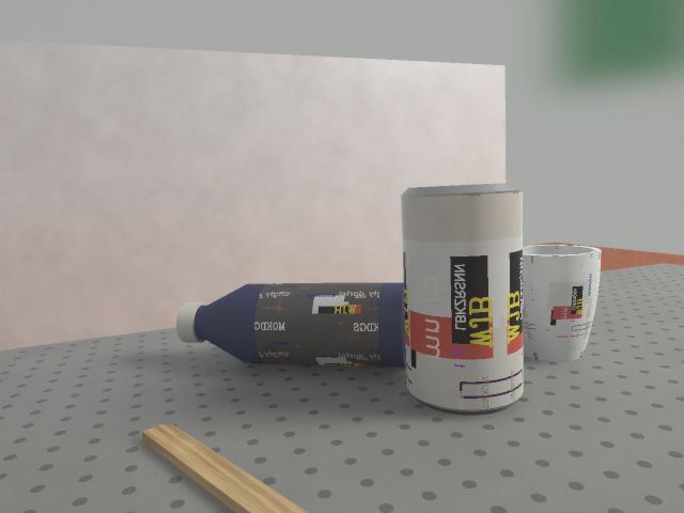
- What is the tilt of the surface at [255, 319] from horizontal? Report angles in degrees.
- about 70 deg
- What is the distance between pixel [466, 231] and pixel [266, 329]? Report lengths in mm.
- about 154 millimeters
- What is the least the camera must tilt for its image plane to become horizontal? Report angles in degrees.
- about 83 deg
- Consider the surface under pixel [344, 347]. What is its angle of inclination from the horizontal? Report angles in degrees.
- about 72 deg
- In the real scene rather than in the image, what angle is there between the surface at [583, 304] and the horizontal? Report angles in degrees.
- about 83 deg
